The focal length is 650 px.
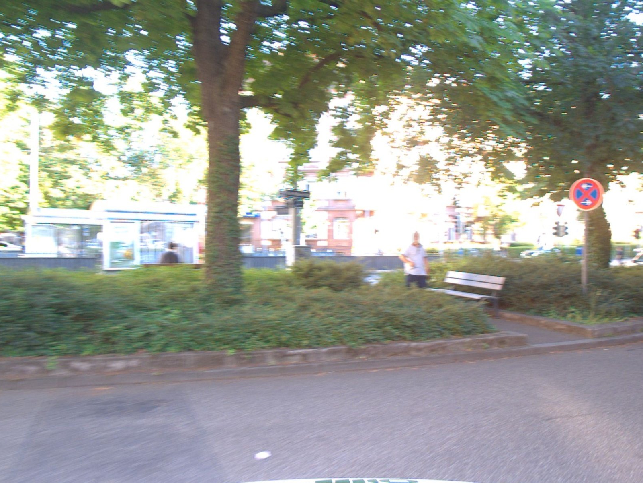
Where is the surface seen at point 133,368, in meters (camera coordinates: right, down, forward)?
(-2.21, 1.41, 7.66)

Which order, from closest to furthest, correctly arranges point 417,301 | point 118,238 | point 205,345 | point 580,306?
point 205,345
point 417,301
point 580,306
point 118,238

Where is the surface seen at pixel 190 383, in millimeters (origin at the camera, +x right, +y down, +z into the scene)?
(-1493, 1544, 7443)

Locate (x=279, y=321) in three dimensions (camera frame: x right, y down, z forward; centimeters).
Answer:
(-55, 101, 861)

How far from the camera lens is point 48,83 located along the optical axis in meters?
14.3

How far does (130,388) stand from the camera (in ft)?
23.4

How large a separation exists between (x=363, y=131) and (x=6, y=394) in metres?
11.0

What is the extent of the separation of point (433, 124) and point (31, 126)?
120ft

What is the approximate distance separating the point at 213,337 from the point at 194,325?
11.8 inches

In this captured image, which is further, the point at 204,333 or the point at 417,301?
the point at 417,301

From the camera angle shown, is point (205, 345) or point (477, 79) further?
point (477, 79)

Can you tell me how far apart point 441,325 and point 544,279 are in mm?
4373

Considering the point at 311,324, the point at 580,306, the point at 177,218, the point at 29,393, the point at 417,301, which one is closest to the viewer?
the point at 29,393

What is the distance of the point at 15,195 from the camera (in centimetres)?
4361

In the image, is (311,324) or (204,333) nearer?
(204,333)

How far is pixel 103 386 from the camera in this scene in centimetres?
713

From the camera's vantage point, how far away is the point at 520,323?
12.0 meters

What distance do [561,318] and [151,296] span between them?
6.94 metres

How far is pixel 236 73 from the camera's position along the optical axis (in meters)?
10.6

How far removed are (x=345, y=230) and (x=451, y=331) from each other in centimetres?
5392

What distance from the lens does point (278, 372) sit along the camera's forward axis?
8038 millimetres

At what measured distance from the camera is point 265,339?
339 inches

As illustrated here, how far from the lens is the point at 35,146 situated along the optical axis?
134ft
